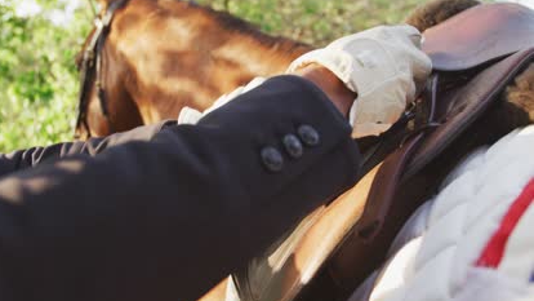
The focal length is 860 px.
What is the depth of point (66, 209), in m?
0.718
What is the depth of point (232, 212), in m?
0.750
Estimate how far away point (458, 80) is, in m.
0.998
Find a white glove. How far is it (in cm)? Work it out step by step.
Position in the image: (375, 72)
Edge pixels: (294, 61), (425, 80)
Apparent size = sqrt((425 - 294)**2 + (80 - 61)**2) = 132 px
True size ~ 14.0 cm
Distance from the camera = focal length * true size / apparent size = 860 * 14.0 / 132 = 91.2 cm
